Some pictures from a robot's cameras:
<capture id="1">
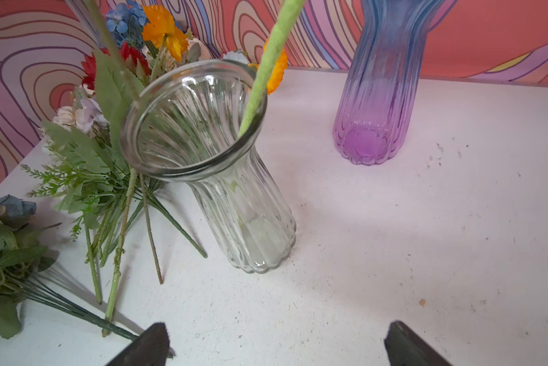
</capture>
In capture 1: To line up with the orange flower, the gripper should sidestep left.
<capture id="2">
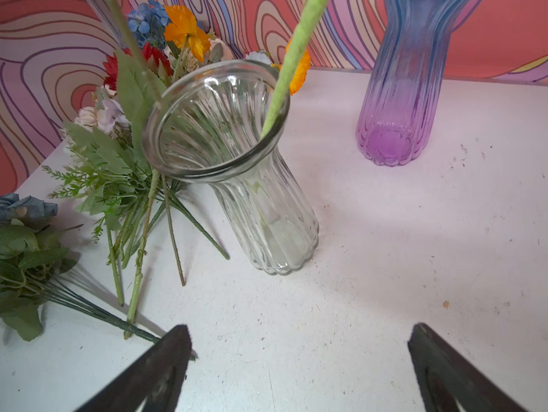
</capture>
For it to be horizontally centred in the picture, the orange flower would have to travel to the right.
